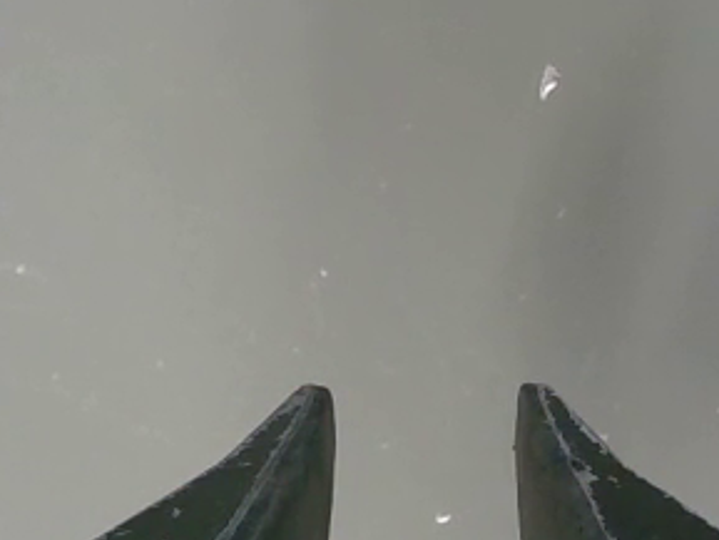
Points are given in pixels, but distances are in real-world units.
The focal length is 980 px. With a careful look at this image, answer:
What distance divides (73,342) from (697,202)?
0.164 m

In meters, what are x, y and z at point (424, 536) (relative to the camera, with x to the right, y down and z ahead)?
(0.016, 0.065, 0.239)

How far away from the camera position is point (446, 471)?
9.20 inches

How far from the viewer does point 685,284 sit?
20.6cm

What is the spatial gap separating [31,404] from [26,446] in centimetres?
1.3

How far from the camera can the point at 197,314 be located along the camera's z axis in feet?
0.822

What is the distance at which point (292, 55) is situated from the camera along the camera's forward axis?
0.230 m

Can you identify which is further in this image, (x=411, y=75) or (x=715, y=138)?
(x=411, y=75)

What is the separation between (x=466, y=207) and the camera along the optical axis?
0.221 meters

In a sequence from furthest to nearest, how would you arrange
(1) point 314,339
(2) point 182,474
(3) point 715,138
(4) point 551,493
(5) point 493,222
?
1. (2) point 182,474
2. (1) point 314,339
3. (5) point 493,222
4. (3) point 715,138
5. (4) point 551,493

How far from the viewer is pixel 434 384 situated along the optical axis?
231 mm

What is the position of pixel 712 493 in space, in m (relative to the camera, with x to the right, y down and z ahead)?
(0.079, 0.050, 0.212)

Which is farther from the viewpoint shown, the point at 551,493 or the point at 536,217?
the point at 536,217

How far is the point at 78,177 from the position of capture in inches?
10.10

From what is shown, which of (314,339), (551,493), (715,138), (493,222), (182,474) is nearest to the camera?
(551,493)

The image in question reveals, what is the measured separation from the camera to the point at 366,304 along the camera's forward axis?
234mm

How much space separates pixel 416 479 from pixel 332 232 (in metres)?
0.063

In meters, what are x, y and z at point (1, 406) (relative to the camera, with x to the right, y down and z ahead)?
(-0.098, 0.038, 0.278)

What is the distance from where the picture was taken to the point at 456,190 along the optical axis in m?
0.221

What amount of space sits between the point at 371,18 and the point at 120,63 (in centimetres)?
6.7

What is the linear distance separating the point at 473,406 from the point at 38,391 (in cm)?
12.2

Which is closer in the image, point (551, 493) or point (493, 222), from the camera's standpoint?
point (551, 493)

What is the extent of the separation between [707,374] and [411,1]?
10.6cm
